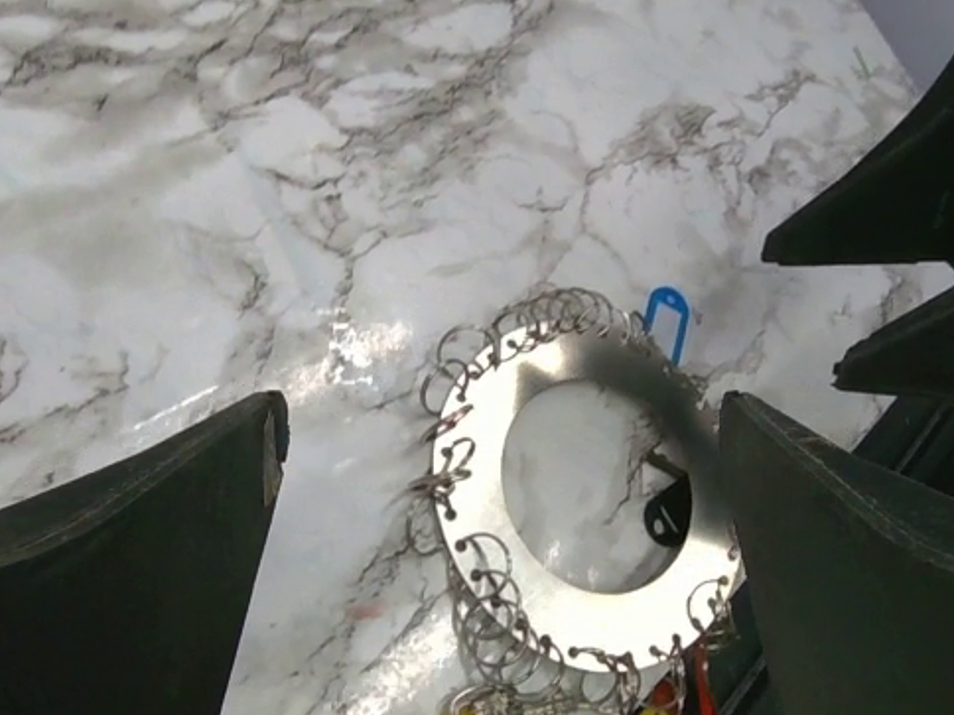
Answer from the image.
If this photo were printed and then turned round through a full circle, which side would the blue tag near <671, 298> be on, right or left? right
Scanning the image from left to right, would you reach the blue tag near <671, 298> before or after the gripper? after
